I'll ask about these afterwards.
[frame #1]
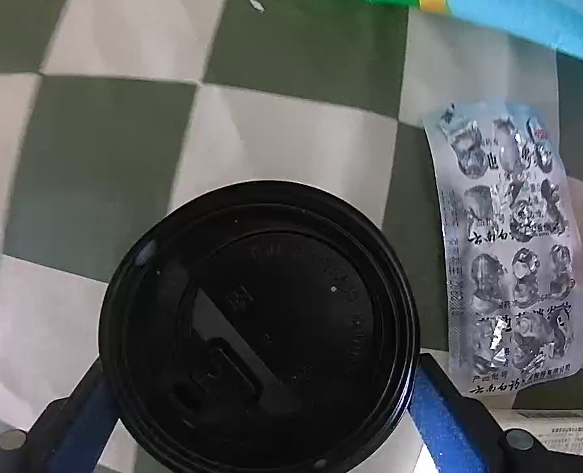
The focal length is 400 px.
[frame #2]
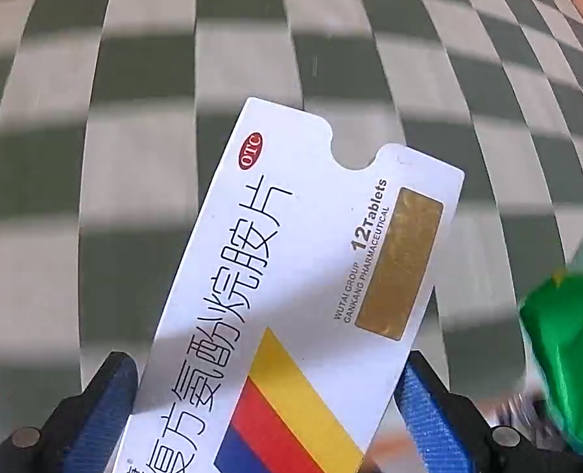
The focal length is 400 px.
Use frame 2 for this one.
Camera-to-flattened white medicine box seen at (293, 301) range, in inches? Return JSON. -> {"estimate_in": 4.2}
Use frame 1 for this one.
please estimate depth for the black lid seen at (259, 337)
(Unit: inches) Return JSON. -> {"estimate_in": 4.1}
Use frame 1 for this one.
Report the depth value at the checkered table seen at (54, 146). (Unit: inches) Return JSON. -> {"estimate_in": 5.0}
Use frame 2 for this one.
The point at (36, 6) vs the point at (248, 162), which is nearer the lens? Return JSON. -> {"estimate": "point at (248, 162)"}
